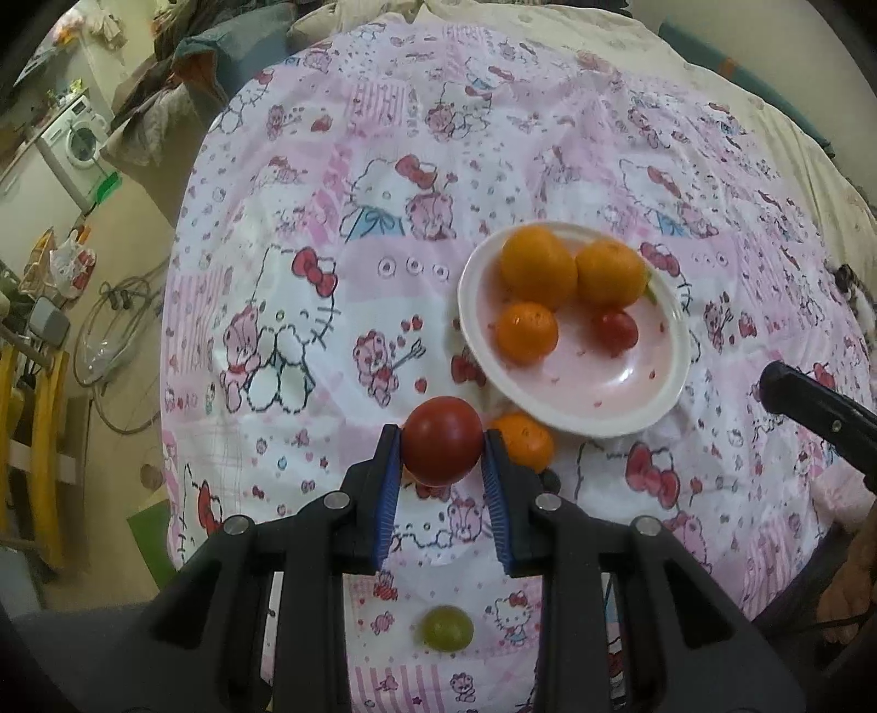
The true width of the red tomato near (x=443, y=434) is 1.2 inches.
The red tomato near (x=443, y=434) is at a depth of 4.2 inches.
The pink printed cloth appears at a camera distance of 11.9 inches.
